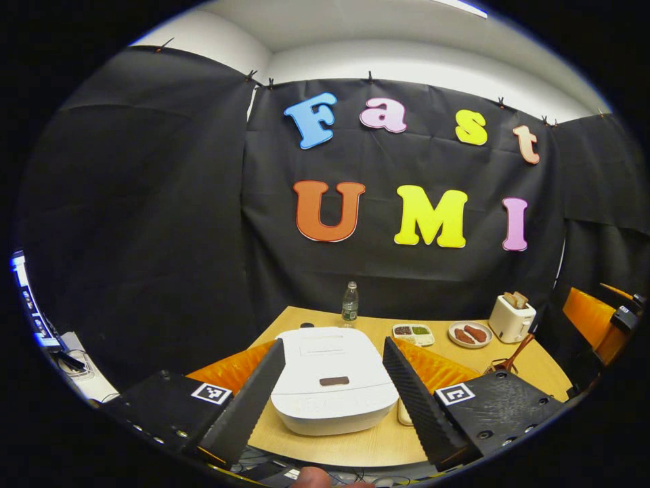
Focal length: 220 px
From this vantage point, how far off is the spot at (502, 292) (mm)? Depth: 775 mm.
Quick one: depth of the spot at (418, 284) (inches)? About 33.9 in from the camera.
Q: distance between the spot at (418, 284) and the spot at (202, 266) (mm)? Somewhere around 904 mm.
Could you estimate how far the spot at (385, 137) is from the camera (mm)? Depth: 812 mm.
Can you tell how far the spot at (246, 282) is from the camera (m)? Its depth is about 0.979 m.
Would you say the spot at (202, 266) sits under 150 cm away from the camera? Yep.
